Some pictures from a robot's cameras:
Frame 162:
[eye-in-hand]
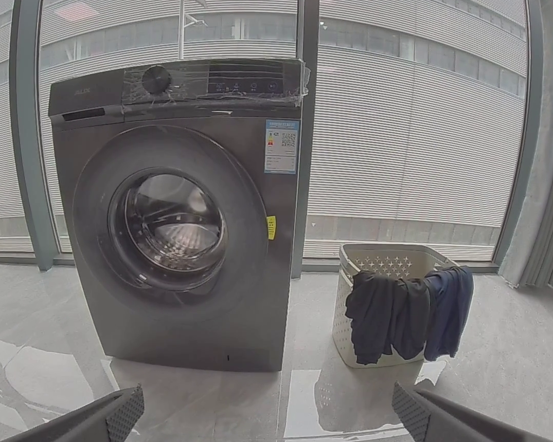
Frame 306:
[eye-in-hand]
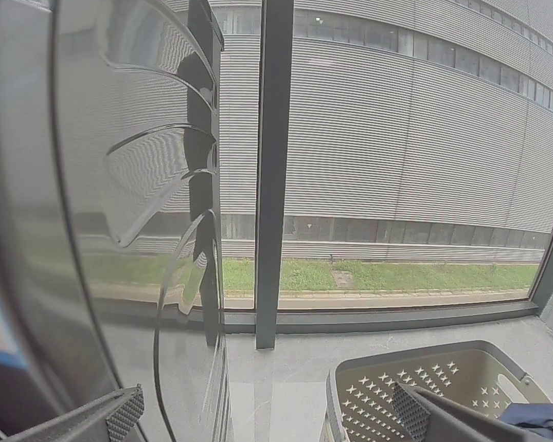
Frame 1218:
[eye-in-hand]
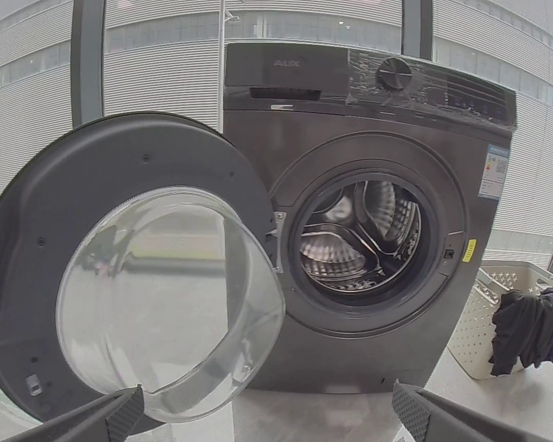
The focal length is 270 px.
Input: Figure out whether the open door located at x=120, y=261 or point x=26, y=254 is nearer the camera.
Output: point x=26, y=254
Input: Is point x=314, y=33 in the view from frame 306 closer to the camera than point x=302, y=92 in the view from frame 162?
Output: No.
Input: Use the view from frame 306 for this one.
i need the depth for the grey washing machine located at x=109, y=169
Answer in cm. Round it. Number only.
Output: 10
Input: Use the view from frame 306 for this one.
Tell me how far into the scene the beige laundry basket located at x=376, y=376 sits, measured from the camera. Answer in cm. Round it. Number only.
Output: 41
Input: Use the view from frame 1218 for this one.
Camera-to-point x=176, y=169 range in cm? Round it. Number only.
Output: 29
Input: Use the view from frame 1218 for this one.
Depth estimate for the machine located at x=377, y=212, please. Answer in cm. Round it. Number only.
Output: 55
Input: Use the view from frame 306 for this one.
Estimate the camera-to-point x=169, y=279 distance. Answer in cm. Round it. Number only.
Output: 19
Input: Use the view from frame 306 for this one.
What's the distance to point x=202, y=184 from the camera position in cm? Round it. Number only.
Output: 30
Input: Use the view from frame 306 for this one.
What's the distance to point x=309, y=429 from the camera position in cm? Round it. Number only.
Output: 56
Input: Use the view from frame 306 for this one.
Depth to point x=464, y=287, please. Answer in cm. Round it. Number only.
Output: 105
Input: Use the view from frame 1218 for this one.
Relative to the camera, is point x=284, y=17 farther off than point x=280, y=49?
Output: Yes.
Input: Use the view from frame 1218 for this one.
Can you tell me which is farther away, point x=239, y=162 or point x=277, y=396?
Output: point x=277, y=396
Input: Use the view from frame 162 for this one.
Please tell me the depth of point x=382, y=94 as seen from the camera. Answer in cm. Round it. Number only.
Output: 126
